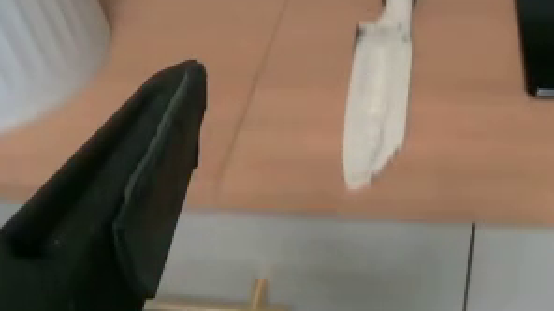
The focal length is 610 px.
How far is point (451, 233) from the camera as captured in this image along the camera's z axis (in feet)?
1.321

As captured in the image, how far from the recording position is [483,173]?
1.214 ft

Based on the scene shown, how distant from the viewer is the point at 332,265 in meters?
0.459

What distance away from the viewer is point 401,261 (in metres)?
0.443

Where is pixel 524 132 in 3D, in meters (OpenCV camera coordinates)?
(0.164, -0.014, 0.387)

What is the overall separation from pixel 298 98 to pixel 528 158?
0.536ft

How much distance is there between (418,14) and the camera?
0.488 metres

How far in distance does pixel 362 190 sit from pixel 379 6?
0.199 m

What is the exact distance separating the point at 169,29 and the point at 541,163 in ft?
1.021

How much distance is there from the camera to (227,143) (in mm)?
419

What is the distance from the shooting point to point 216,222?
0.436 meters

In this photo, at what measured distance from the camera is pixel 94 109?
1.505 feet

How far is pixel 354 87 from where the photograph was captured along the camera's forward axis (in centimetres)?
42.5

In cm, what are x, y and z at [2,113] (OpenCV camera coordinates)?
(-17.6, -2.9, 44.2)

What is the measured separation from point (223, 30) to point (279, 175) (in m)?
0.164

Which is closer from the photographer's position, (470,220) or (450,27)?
(470,220)

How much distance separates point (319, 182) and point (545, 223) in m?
0.140

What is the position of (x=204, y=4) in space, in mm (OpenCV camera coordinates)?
(-60, -129, 536)

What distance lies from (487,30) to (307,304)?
265mm
